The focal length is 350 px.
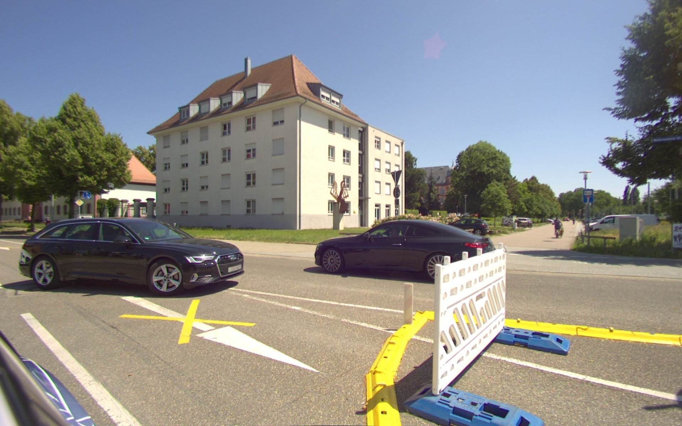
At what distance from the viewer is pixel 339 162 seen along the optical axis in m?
36.8

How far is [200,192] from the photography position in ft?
129

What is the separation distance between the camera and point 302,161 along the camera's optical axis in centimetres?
3166

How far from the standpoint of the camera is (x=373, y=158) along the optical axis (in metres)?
42.8

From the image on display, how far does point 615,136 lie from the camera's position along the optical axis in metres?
17.7

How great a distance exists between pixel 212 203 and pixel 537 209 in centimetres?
6785

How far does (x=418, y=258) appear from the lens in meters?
8.19

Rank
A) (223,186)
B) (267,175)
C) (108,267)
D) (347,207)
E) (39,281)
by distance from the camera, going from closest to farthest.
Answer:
1. (108,267)
2. (39,281)
3. (347,207)
4. (267,175)
5. (223,186)

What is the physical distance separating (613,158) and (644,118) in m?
2.23

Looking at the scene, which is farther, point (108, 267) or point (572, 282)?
point (572, 282)

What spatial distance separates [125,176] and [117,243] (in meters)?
26.9

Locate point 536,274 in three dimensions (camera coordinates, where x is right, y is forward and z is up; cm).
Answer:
(401, 708, -121)

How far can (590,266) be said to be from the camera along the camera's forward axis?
10.5 m

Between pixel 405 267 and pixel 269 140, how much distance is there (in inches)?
1082

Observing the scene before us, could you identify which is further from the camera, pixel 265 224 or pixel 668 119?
pixel 265 224

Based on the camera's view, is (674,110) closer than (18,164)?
Yes

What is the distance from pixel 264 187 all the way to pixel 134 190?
121ft

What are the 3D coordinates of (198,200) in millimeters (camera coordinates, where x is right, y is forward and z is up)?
(-15411, 39705, 1252)

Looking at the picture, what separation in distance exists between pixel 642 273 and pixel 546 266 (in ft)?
15.1

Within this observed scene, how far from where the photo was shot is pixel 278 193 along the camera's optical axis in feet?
107

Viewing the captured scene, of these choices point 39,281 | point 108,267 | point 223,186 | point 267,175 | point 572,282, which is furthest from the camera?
point 223,186

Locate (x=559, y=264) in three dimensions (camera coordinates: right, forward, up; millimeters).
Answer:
(4334, 6845, -992)

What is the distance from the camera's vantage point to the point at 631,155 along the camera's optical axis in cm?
1605
